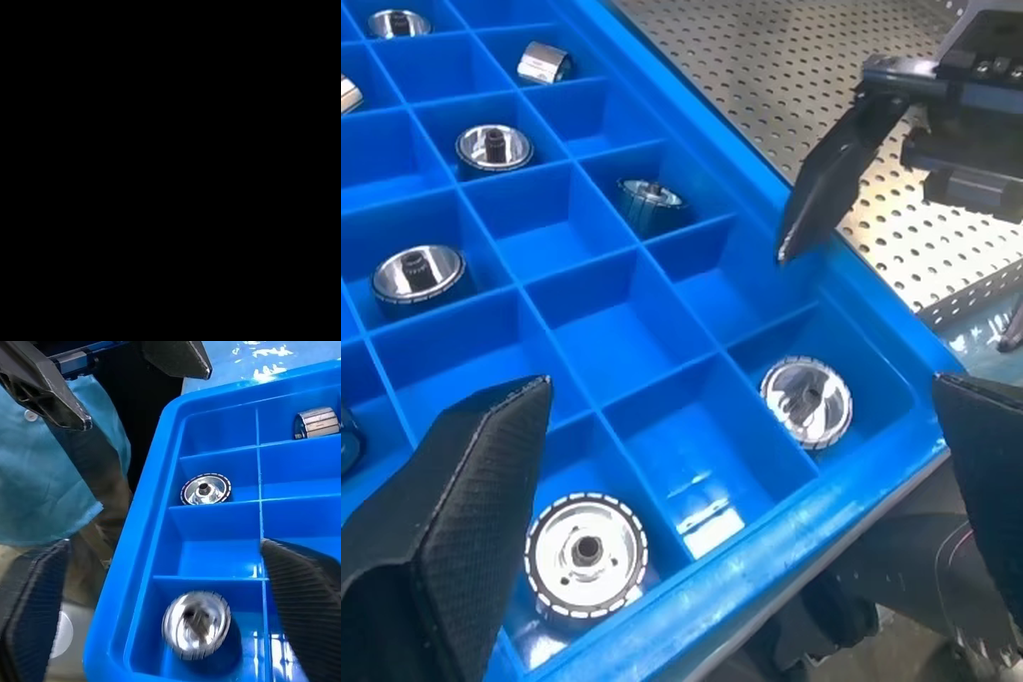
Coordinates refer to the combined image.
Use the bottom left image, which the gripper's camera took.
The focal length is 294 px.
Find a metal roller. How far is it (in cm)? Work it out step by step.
Position in the image: (198, 623)
Edges: (171, 647), (223, 599)
Span in pixels = √((223 - 171)² + (647 - 599)²) = 71 px
True span ≈ 3.5 cm
Distance from the camera = focal length · true span / span in pixels = 294 · 3.5 / 71 = 14.5 cm
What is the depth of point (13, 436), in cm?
46.8
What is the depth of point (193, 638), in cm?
13.9
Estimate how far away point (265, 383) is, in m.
0.206
